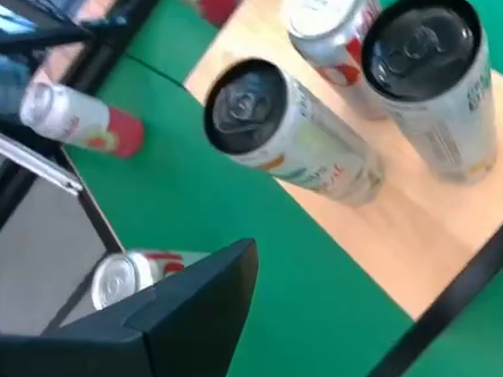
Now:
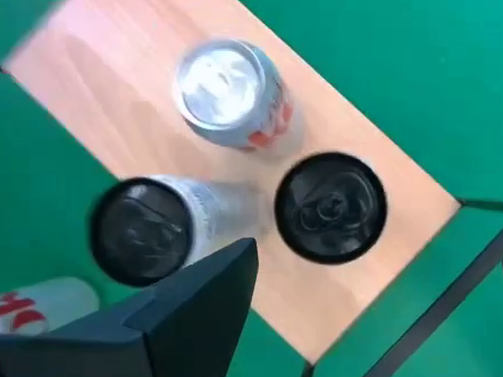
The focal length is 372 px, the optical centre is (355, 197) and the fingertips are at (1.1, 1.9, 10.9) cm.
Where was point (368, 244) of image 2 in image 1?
[462, 75]
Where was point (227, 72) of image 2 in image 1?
out of view
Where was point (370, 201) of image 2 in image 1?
[463, 32]
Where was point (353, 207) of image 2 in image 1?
[444, 42]
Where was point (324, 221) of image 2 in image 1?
[412, 61]
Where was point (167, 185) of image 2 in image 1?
[275, 68]
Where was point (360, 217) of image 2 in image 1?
[453, 49]
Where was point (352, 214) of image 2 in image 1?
[443, 49]
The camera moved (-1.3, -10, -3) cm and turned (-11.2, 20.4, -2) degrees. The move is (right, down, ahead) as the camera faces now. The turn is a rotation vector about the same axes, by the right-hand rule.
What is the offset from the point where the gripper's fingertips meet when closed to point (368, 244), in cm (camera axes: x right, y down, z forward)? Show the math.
Match in image 1: (462, 75)
Lens distortion: small
Corrected for the turn = (462, 75) rotated by (11.2, -20.4, 2) degrees = (335, -4)
Parallax in y = -4 - 244 = -248 px
Pixels from centre = -4 - 197 = -201 px
Depth = (focal length * move down - pixels from centre * move ahead) / parallax = (372 * (-10) - (-201) * (-3)) / (-248) = (-3720 - 603) / (-248) = -4323 / (-248) = 17.4 cm
Right of the camera = (x - centre x) * depth / focal length = (368 - 355) * 17.4 / 372 = 0.6 cm
Down from the camera = (y - centre y) * depth / focal length = (244 - 197) * 17.4 / 372 = 2.2 cm
Offset = (right, down, depth) - fingertips = (0.6, 2.2, 17.4) - (1.1, 1.9, 10.9) = (-0.5, 0.3, 6.5) cm
If I closed now, would that point be between the fingertips? no
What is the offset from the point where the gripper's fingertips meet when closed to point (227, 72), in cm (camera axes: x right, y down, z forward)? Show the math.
Match in image 1: out of view, so can't triangulate
Depth by eye ≈ 21.0 cm
Right of the camera = (x - centre x) * depth / focal length = (227 - 355) * 21.0 / 372 = -7.2 cm
Down from the camera = (y - centre y) * depth / focal length = (72 - 197) * 21.0 / 372 = -7.1 cm
Offset = (right, down, depth) - fingertips = (-7.2, -7.1, 21.0) - (1.1, 1.9, 10.9) = (-8.3, -9.0, 10.1) cm
If I closed now, would that point be between the fingertips? no
